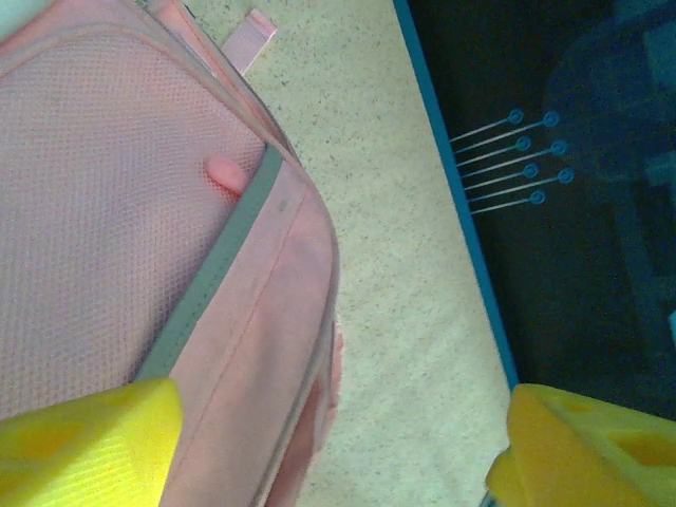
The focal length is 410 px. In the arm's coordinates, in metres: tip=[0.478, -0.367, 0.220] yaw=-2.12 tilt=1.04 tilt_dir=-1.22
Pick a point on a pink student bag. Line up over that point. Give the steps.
Pink student bag: pixel (167, 240)
Going straight down, the gripper lands at: (85, 379)
Gap right in the picture ≈ -0.009 m (as if seen from straight overhead; perspective puts the point's pixel right of the landing spot)
Gap up in the picture ≈ 0.055 m
Picture right, in the arm's axes = (cos(yaw), sin(yaw)) = (cos(-2.12), sin(-2.12)) = (-0.522, -0.853)
Picture up, in the arm's axes = (-sin(yaw), cos(yaw)) = (0.853, -0.522)
Move = gap right * picture right + gap up * picture up = -0.009 * (-0.522, -0.853) + 0.055 * (0.853, -0.522) = (0.052, -0.021) m
Target = tip + move = (0.478, -0.367) + (0.052, -0.021) = (0.530, -0.388) m
Distance to move = sqrt(0.052^2 + (-0.021)^2) = 0.056 m
Lined up already (within 0.02 m)? 0.056 >= 0.02, so no
